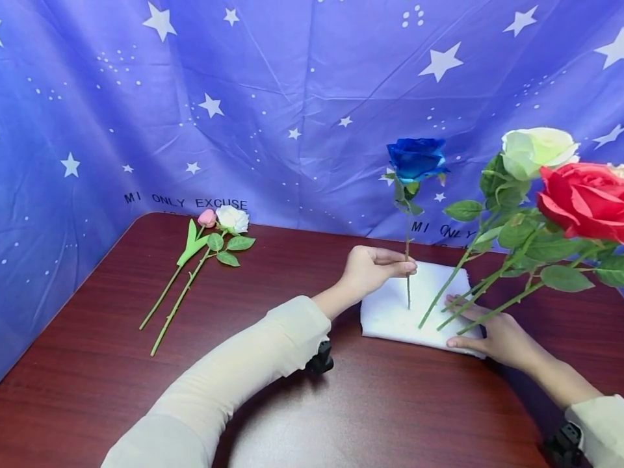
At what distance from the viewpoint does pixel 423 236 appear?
667mm

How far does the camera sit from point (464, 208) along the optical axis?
0.405 metres

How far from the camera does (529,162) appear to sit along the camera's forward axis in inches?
13.07

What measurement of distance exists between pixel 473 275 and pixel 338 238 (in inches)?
11.01

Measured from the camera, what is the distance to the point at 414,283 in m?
0.567

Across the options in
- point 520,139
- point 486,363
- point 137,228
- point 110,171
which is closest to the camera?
point 520,139

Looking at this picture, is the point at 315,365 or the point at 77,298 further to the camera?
the point at 77,298

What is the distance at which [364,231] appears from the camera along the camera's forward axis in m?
0.671

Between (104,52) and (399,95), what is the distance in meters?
0.422

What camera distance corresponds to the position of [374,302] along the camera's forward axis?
52.4 cm

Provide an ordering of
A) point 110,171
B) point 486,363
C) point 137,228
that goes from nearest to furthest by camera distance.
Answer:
point 486,363, point 110,171, point 137,228

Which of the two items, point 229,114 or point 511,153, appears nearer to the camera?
point 511,153

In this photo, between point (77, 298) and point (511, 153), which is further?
point (77, 298)

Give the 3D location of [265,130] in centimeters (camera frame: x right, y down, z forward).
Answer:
(-7.6, -18.8, 49.0)

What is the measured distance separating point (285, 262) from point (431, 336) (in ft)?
0.953

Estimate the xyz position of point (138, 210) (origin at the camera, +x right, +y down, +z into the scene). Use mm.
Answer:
(-399, -61, 669)

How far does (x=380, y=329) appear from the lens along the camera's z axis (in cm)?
50.0

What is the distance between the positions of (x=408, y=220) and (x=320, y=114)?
1.050 ft

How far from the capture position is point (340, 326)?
50.9 cm

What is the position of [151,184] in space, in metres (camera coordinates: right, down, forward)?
(-0.340, -0.115, 0.620)

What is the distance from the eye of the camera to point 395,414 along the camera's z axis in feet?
1.389

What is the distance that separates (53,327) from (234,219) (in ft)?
1.194

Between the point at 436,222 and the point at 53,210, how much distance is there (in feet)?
2.257
